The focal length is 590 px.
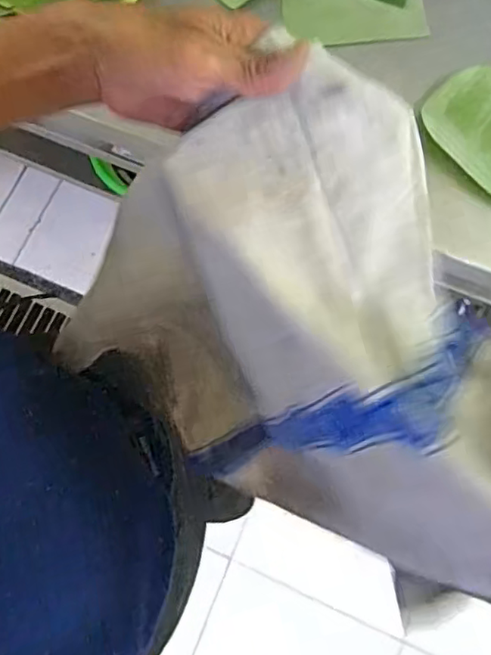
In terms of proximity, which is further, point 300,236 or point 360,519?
point 360,519

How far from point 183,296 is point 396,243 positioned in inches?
6.37

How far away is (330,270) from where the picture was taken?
28.9 cm

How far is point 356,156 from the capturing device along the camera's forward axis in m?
0.285

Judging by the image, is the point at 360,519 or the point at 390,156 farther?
the point at 360,519

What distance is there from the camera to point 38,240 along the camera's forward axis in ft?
5.656

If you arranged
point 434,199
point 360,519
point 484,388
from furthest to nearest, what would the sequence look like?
point 434,199
point 360,519
point 484,388

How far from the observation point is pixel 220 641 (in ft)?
4.829

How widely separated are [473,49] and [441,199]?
8.69 inches

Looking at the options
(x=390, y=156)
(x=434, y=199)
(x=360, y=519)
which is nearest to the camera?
(x=390, y=156)

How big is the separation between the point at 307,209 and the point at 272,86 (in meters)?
0.062

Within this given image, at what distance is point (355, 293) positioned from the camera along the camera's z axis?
29.1 cm

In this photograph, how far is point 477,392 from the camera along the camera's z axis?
0.339 metres

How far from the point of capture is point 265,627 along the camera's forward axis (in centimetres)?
146.3

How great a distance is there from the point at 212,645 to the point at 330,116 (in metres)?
1.441

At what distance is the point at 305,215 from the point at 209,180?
0.167ft

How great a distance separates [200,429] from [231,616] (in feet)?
3.769

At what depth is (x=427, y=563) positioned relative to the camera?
1.113ft

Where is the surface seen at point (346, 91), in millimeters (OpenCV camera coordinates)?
(51, -118, 276)

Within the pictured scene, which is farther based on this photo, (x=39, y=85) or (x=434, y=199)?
(x=434, y=199)

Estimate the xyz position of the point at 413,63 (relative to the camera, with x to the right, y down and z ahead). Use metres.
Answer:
(0.207, -0.327, 0.676)

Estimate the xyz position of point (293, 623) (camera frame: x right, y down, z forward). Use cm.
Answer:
(11.3, 64.6, 145.4)

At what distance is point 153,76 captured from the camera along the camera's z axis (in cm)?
26.7
